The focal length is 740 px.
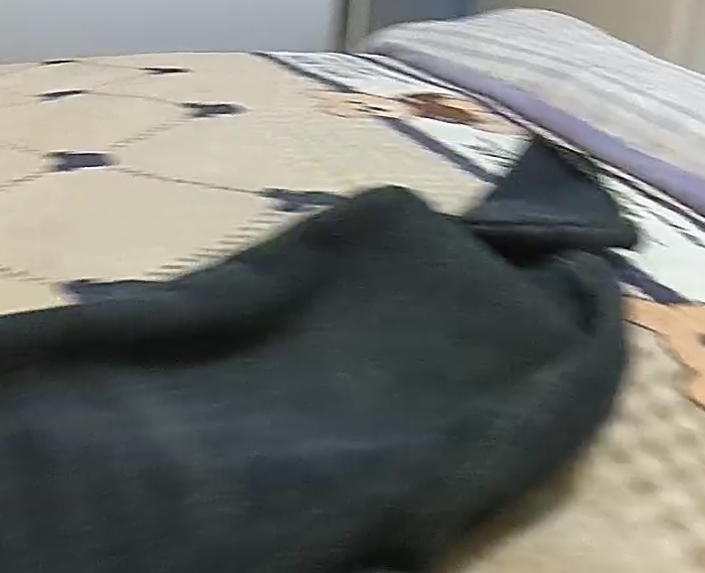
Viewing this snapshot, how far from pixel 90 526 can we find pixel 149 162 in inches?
19.16

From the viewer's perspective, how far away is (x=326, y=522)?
0.194 m

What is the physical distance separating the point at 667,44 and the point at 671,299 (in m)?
1.721

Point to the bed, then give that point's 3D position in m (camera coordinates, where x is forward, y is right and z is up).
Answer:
[668,512], at (0.284, 0.135, -0.089)

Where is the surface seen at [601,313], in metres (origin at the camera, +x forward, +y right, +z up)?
(0.325, 0.112, -0.008)

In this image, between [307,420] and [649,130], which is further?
[649,130]

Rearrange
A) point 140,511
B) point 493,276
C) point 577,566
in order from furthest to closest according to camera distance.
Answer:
1. point 493,276
2. point 577,566
3. point 140,511

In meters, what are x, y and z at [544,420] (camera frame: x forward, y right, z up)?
(0.245, 0.066, -0.044)

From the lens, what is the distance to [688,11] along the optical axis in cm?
187.2

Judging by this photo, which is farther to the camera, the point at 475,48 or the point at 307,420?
the point at 475,48

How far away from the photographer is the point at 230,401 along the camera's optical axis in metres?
0.265

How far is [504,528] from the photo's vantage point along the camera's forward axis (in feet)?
0.864

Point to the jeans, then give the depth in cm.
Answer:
(122, 453), 21.4 cm

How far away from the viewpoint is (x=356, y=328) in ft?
0.997

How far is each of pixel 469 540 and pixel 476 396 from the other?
0.064 metres

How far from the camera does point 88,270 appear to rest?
426 millimetres

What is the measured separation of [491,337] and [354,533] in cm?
14.0

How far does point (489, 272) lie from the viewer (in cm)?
32.4

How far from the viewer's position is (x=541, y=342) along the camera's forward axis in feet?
1.019
